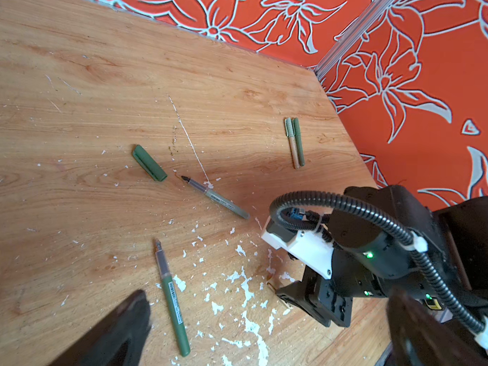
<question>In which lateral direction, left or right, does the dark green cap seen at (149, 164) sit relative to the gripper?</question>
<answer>left</answer>
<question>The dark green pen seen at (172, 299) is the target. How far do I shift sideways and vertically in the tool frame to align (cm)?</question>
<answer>left by 10.3 cm, down by 16.2 cm</answer>
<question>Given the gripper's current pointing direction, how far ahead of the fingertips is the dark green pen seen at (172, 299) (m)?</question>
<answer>approximately 0.116 m</answer>
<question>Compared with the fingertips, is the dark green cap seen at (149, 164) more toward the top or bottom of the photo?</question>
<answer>top</answer>
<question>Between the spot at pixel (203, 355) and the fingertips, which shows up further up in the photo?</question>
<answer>the fingertips</answer>
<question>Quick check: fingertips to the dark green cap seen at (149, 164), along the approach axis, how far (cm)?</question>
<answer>approximately 23.8 cm</answer>
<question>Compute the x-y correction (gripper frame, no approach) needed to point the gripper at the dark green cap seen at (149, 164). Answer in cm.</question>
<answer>left by 16.0 cm, down by 6.0 cm</answer>
